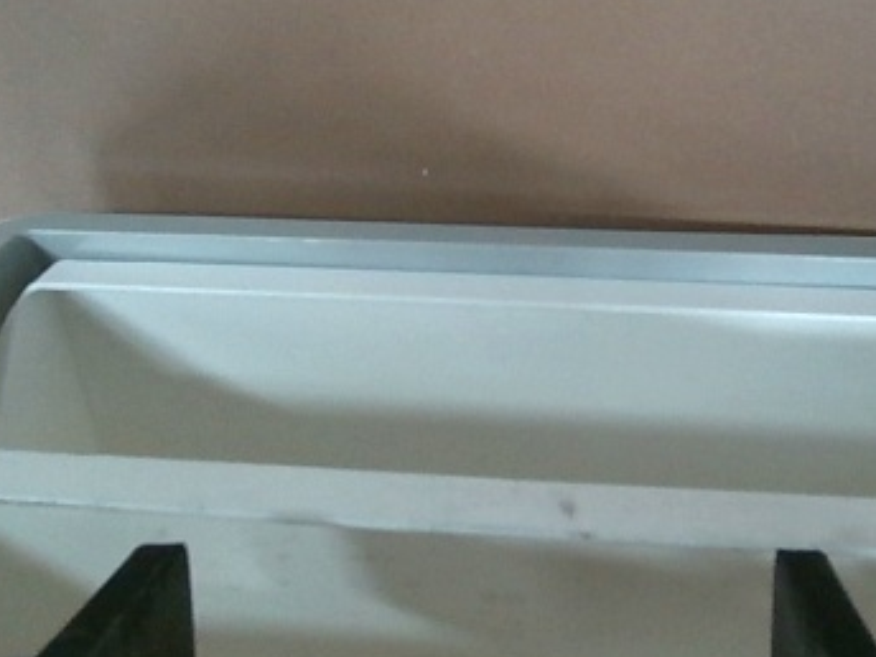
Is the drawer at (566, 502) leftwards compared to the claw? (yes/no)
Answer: no
